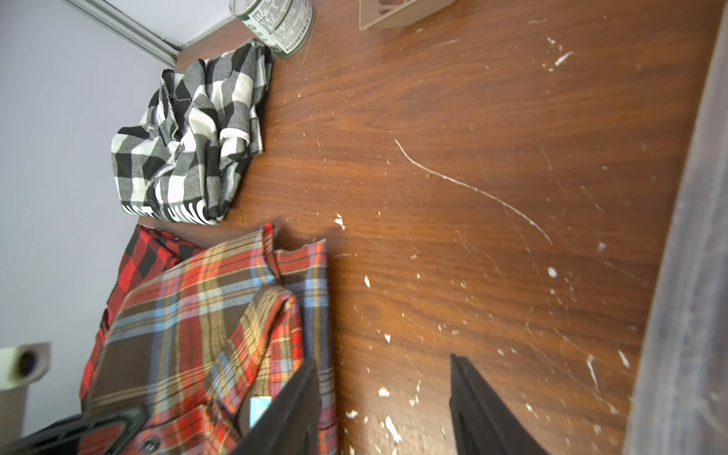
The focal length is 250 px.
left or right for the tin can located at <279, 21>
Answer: Left for the tin can located at <279, 21>.
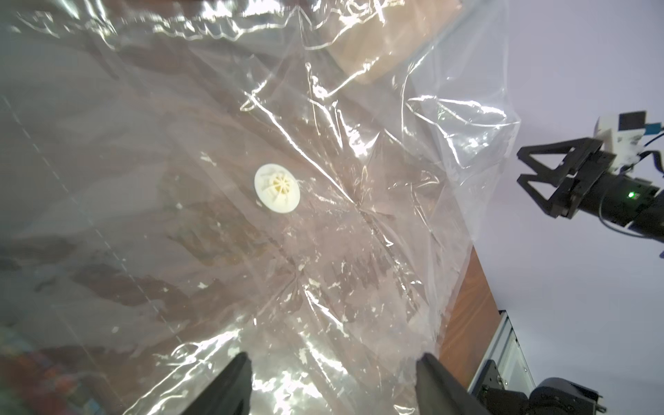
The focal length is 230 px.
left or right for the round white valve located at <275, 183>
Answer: Left for the round white valve located at <275, 183>.
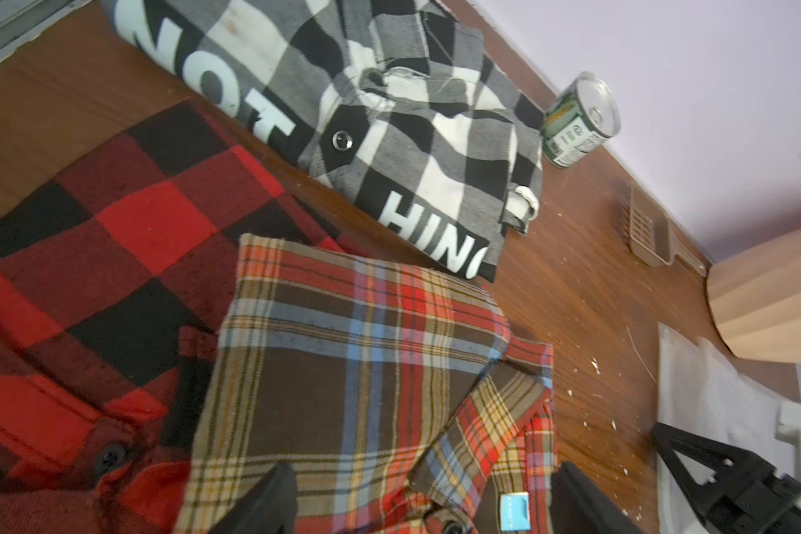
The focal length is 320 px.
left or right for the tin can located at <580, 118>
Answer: Right for the tin can located at <580, 118>.
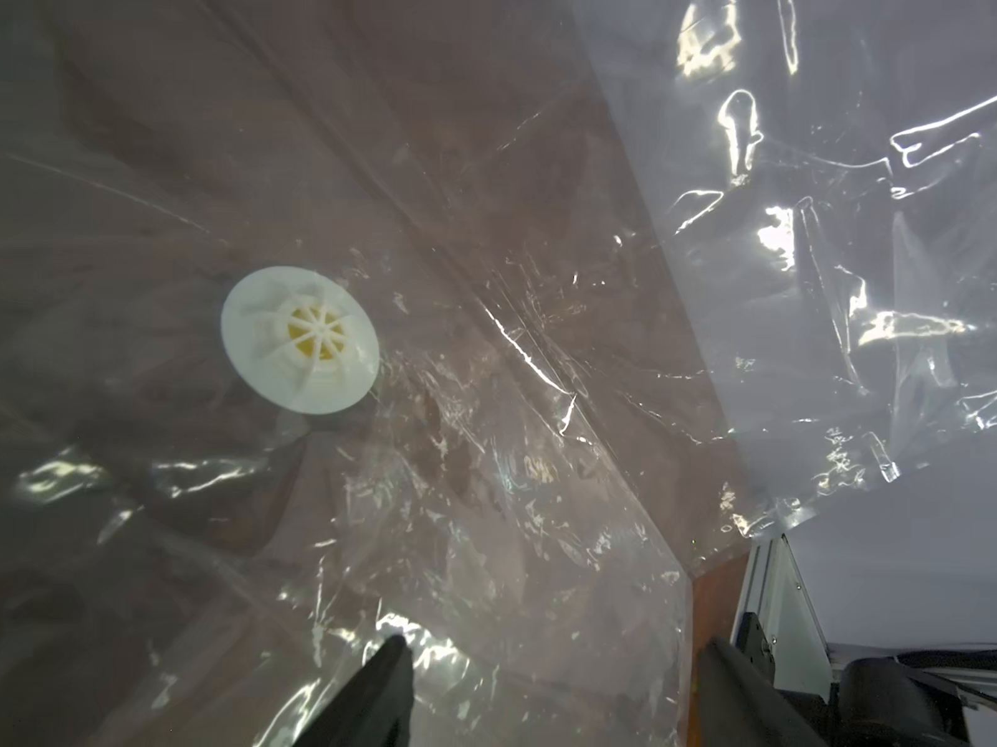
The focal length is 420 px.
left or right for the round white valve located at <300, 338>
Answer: Left for the round white valve located at <300, 338>.
